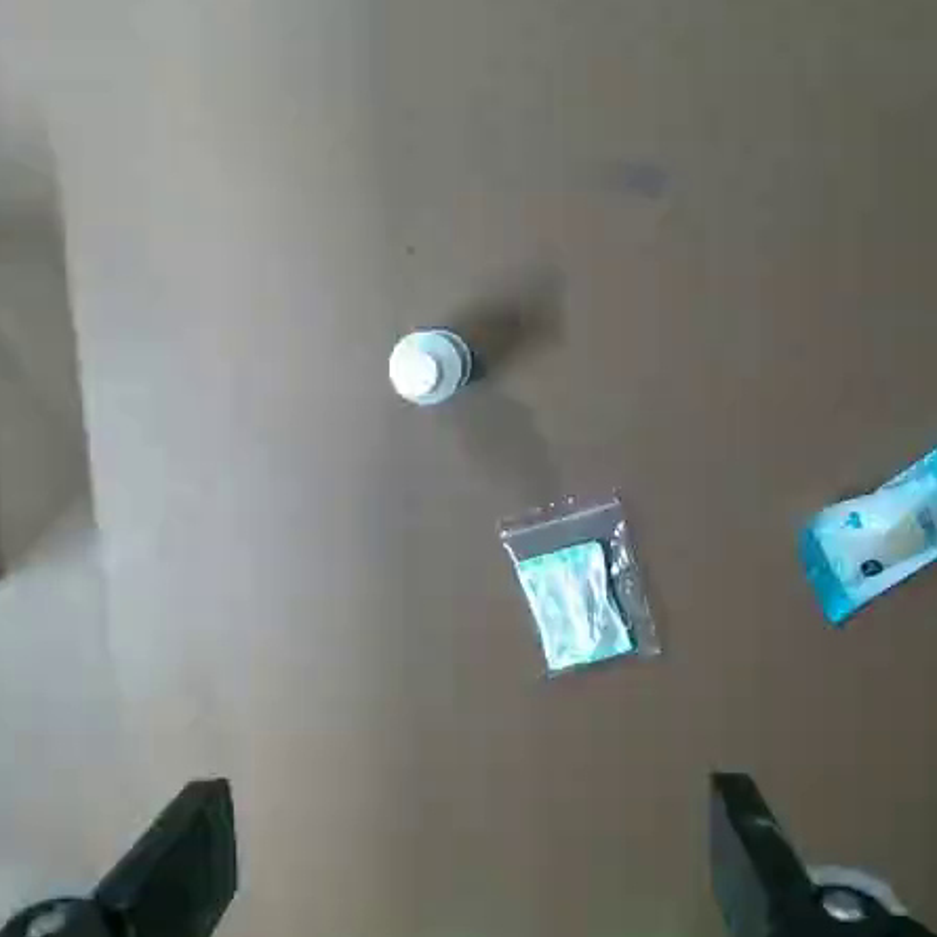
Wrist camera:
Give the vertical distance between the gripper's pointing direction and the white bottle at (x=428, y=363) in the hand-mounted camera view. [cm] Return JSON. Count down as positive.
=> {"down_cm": -9.6}
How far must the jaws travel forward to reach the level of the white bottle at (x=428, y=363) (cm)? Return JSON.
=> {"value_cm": 33.9}
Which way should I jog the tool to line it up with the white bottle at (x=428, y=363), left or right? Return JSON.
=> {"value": "left"}
